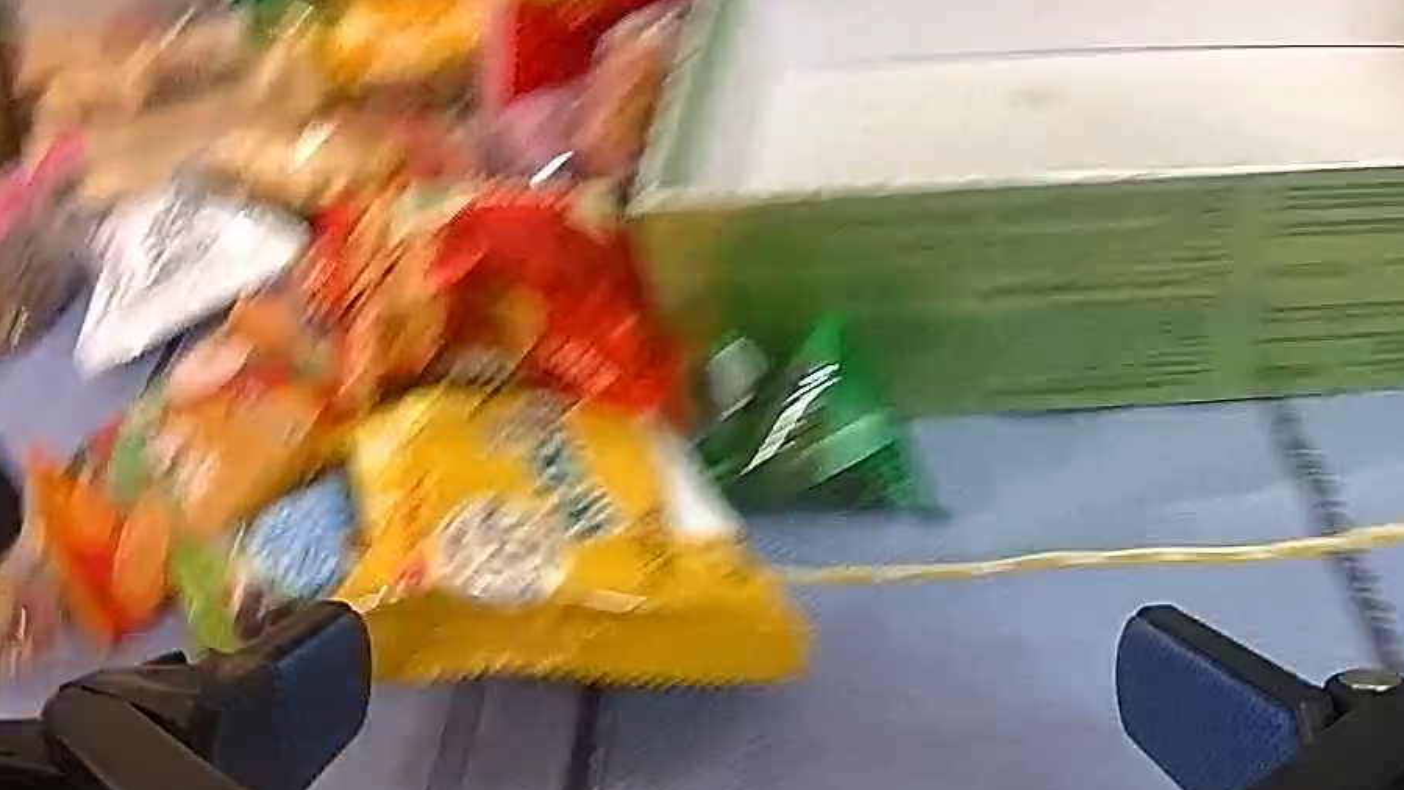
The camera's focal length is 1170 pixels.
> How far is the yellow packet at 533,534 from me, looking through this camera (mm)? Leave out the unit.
212
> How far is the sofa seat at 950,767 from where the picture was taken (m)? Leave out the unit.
0.206
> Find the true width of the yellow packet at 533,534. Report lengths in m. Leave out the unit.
0.075
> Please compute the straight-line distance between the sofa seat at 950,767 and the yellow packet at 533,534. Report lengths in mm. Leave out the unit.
90
